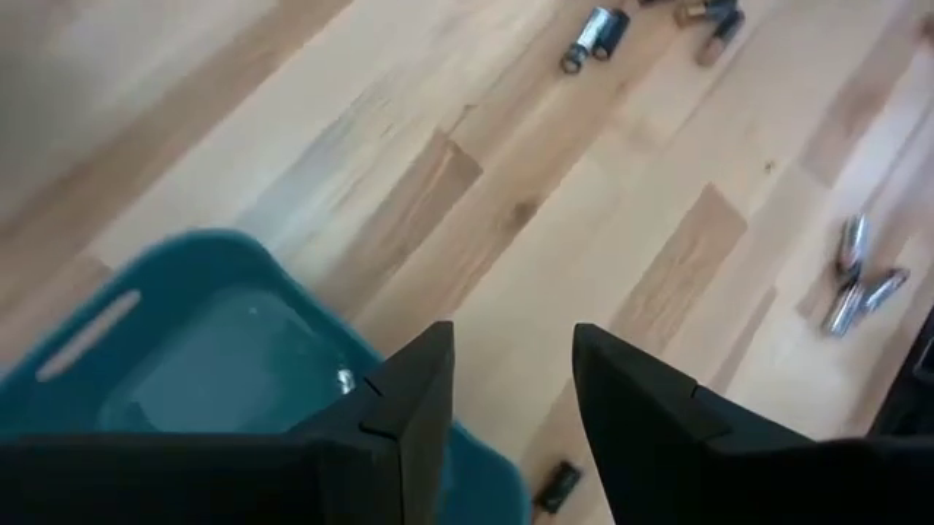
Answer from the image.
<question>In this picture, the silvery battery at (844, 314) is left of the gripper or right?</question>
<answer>right</answer>
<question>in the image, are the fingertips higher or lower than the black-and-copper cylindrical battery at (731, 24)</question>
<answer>lower</answer>
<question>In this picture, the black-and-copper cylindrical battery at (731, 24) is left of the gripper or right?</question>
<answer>right</answer>
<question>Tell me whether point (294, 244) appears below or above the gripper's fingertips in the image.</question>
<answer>above</answer>
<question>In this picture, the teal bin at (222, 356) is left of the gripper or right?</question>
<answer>left</answer>
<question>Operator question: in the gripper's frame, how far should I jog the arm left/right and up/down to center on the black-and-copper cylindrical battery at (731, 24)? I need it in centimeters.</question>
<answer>18.7 centimeters right, 10.8 centimeters up</answer>
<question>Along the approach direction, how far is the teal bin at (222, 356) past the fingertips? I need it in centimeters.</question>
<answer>approximately 13.1 centimeters</answer>
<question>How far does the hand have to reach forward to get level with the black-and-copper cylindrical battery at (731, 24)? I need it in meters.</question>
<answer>approximately 0.303 meters</answer>
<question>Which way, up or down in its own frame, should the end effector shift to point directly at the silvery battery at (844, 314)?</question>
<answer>down</answer>
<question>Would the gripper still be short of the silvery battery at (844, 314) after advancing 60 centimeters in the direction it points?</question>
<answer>no</answer>
